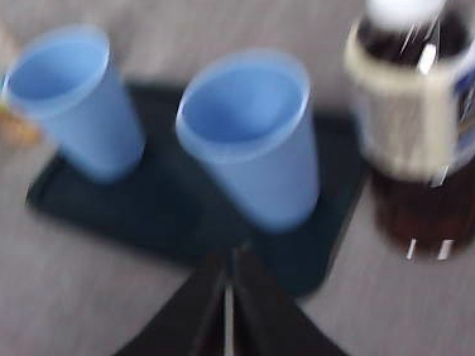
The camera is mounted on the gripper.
Before grasping the bottle at x=416, y=44, what lateral and vertical alignment move is needed in m? Right: 0.081 m and up: 0.019 m
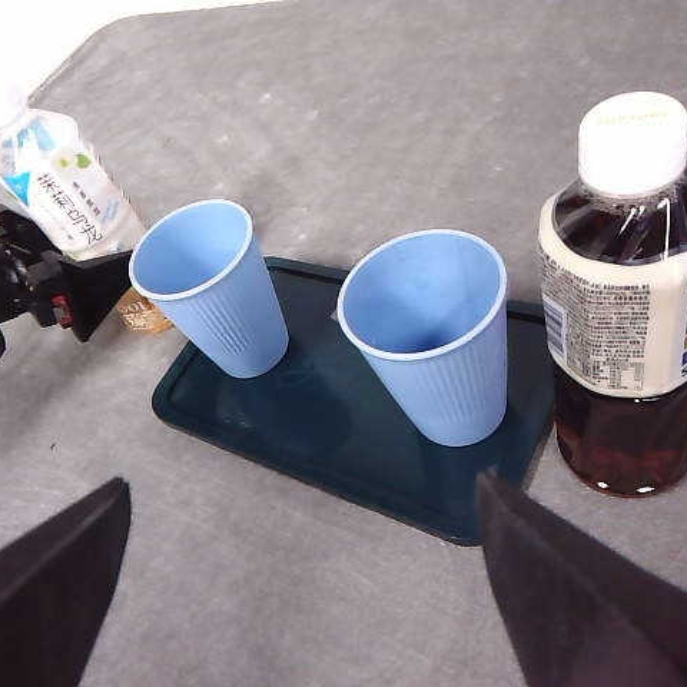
Before grasping the bottle at x=636, y=235, what lateral and vertical alignment move is needed in m? Right: 0.108 m and up: 0.028 m
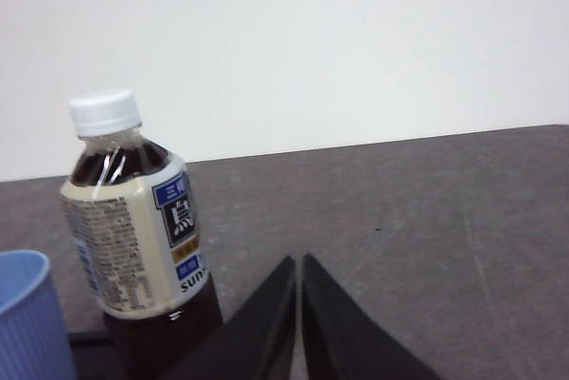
Before grasping the blue cup at x=26, y=348, what lateral and vertical alignment move is needed in m? Left: 0.146 m and down: 0.103 m
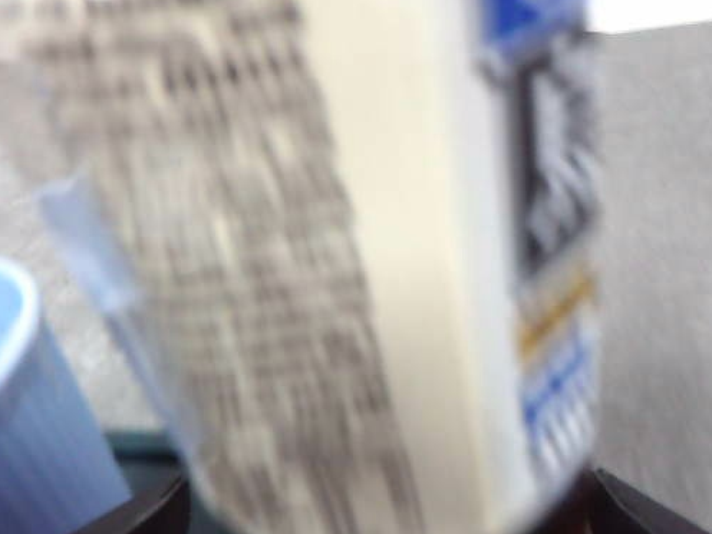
Before grasping the blue cup at x=17, y=468, what lateral and vertical alignment move is needed in m? Left: 0.062 m and up: 0.013 m
